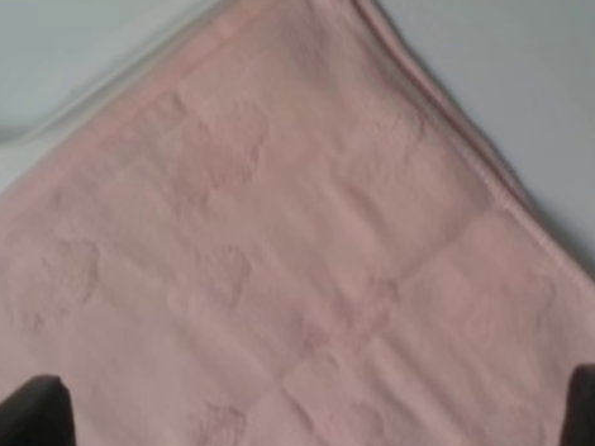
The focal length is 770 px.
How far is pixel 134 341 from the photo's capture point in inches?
12.55

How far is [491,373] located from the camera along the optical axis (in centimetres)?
32.6

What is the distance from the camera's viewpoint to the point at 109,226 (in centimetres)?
31.6

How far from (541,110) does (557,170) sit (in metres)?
0.03

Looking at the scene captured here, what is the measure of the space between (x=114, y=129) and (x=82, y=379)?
0.342 feet

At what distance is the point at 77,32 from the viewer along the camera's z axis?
310 mm

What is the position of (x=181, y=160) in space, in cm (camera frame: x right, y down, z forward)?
(-4.7, -2.6, 31.3)

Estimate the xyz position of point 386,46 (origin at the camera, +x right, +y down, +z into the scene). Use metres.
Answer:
(0.036, -0.072, 0.314)

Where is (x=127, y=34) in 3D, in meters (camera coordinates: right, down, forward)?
(-0.069, -0.076, 0.310)

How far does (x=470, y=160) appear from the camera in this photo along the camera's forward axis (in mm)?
316

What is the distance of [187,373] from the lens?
0.32m

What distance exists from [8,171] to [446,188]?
0.591ft

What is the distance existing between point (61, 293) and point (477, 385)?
17.7 cm

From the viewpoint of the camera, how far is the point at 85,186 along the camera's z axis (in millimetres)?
315

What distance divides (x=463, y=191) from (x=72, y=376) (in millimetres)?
179

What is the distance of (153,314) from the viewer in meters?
0.32

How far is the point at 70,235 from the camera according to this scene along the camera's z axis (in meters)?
0.32

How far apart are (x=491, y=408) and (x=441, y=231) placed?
0.253 ft
